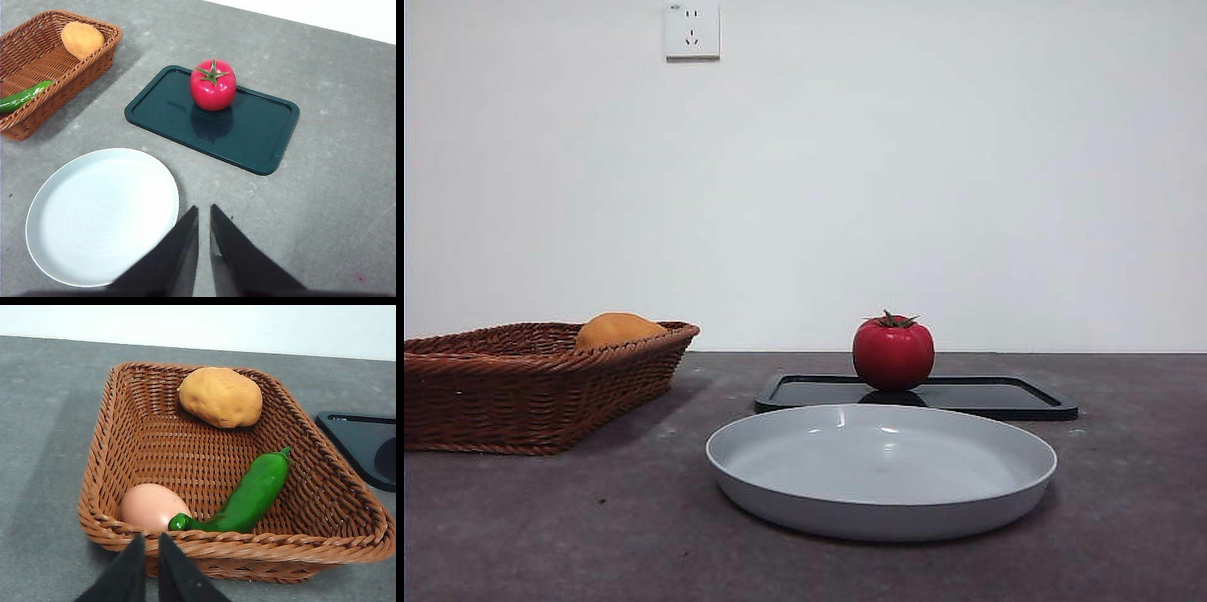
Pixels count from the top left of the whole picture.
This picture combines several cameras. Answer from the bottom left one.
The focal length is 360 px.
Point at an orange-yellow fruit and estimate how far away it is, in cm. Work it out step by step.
Pixel: (222, 398)
Edges: (184, 378), (260, 416)
Apparent size = sqrt((260 - 184)**2 + (416 - 378)**2) = 85 px
Physical size ~ 9.3 cm
Depth = focal length * physical size / apparent size = 360 * 9.3 / 85 = 39.4 cm
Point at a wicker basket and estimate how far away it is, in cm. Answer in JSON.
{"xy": [131, 418], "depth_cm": 39.1}
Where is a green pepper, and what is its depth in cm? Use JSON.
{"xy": [245, 497], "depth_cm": 27.2}
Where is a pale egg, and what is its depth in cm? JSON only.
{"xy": [154, 507], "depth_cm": 24.1}
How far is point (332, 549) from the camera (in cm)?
20.3
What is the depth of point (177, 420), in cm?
42.9
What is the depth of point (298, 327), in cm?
71.4
